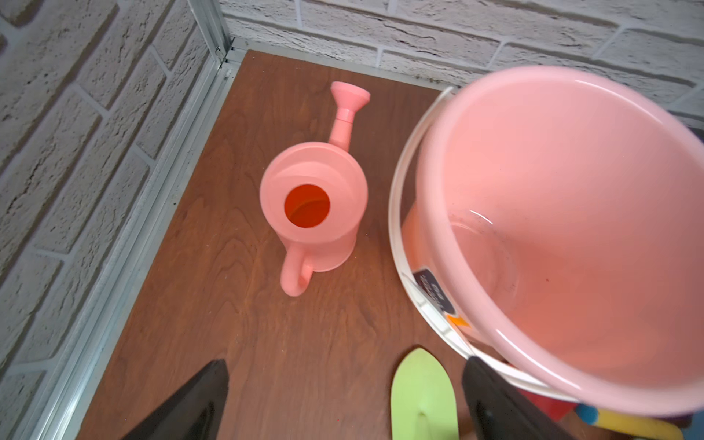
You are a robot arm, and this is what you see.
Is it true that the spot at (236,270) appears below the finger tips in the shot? no
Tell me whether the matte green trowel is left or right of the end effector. right
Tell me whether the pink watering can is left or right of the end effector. left
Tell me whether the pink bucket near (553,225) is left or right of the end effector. right
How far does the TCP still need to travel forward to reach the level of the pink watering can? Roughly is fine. 0.16 m
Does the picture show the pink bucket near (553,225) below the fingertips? no
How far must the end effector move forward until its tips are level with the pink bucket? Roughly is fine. 0.16 m
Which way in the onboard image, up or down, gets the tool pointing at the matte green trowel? down
